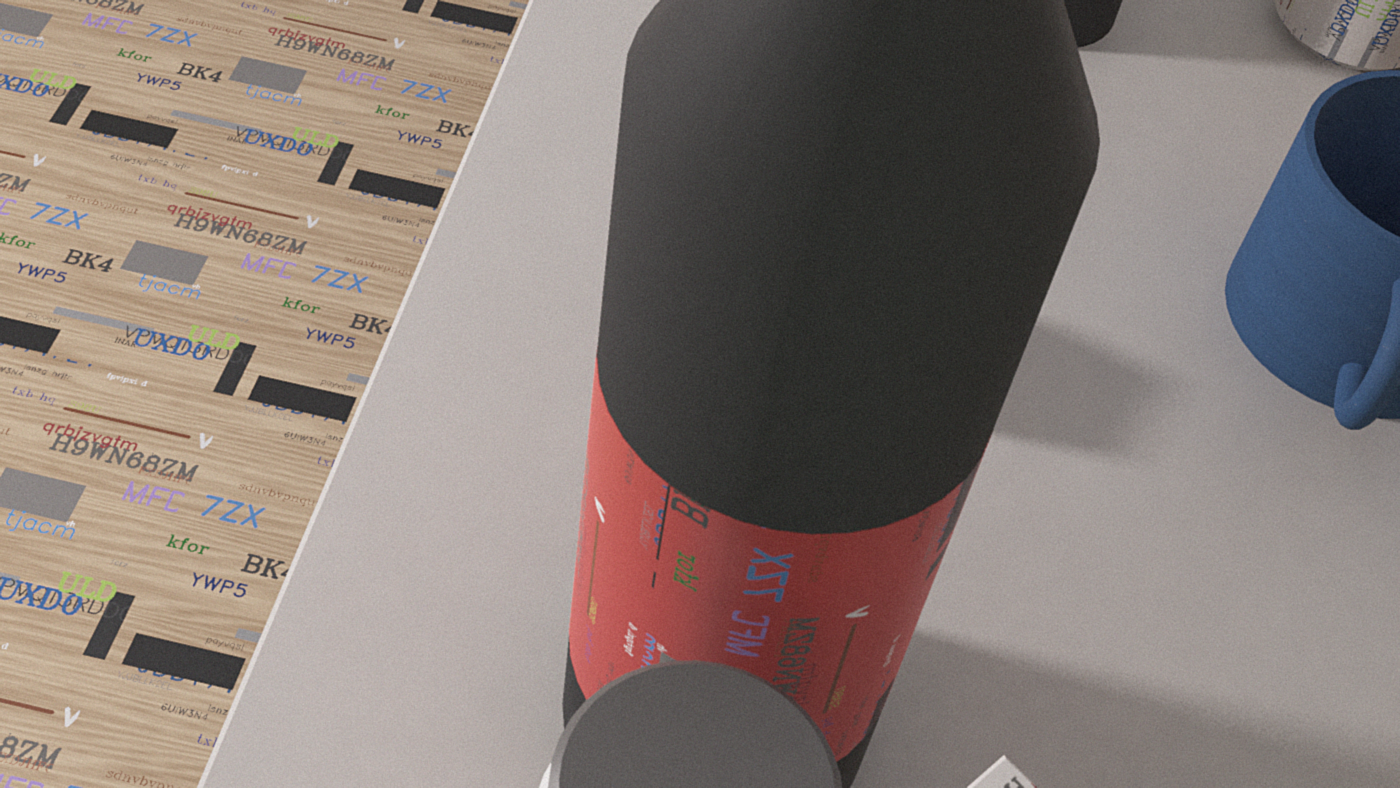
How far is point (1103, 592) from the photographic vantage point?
539 millimetres

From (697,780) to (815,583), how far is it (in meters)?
0.052

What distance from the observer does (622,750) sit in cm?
33.9

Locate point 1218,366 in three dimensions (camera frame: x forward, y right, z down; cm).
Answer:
(60.4, 18.0, -1.0)

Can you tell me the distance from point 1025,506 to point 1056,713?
0.074 meters

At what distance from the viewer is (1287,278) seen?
0.582 meters

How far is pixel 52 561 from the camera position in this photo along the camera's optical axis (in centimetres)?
120.7

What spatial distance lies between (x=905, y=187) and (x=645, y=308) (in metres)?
0.063

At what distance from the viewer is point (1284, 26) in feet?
2.388

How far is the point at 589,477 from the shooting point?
396 millimetres

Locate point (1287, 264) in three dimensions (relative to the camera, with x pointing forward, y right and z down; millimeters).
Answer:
(580, 195, -43)

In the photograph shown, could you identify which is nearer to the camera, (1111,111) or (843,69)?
(843,69)

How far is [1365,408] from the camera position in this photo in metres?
0.543

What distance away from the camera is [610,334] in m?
0.352

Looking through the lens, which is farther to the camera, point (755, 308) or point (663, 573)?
point (663, 573)

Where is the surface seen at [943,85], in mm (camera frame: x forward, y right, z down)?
(280, 39, -50)

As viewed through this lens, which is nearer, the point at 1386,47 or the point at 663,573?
the point at 663,573

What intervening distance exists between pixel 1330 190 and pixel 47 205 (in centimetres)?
112.9

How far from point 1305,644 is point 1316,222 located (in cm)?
13.5

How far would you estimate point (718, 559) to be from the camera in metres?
0.364

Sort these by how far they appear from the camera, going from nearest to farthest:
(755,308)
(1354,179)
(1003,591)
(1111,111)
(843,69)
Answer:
1. (843,69)
2. (755,308)
3. (1003,591)
4. (1354,179)
5. (1111,111)

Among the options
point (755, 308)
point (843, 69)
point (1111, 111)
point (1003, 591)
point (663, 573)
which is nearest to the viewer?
point (843, 69)

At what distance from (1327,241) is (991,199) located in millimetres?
309
